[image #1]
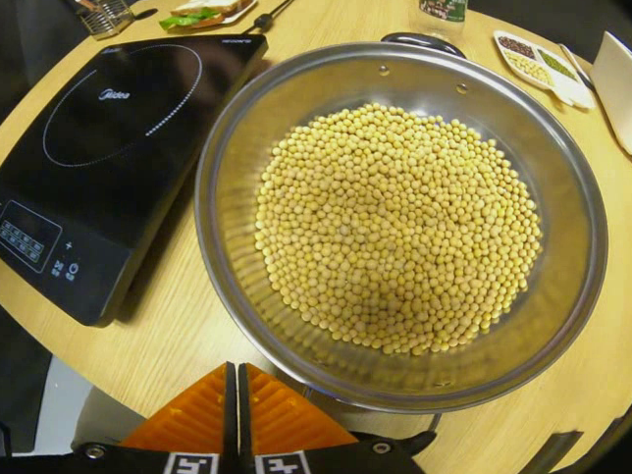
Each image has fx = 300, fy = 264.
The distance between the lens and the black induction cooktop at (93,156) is 6.6in.
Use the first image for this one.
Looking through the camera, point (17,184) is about 6.0in away.
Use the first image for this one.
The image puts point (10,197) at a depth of 5.8in.
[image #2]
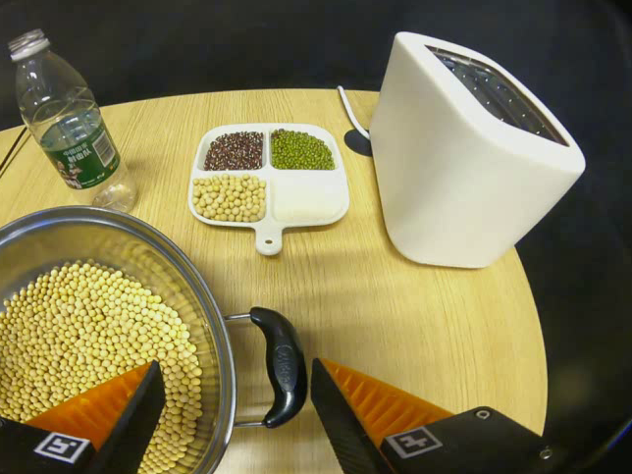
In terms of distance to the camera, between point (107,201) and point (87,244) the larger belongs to point (107,201).
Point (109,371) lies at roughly 6.0in from the camera.
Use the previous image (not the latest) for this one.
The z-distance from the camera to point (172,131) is 7.0in.
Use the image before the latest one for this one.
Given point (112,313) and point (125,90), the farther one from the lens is point (125,90).
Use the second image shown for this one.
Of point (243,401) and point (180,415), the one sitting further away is point (243,401).
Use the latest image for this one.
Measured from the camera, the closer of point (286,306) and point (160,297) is point (160,297).
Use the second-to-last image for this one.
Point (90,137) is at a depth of 6.7in.
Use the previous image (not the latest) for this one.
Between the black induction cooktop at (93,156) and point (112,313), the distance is 5.3in.
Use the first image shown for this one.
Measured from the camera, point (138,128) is 6.9in away.
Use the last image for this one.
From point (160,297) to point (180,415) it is 4.0in.
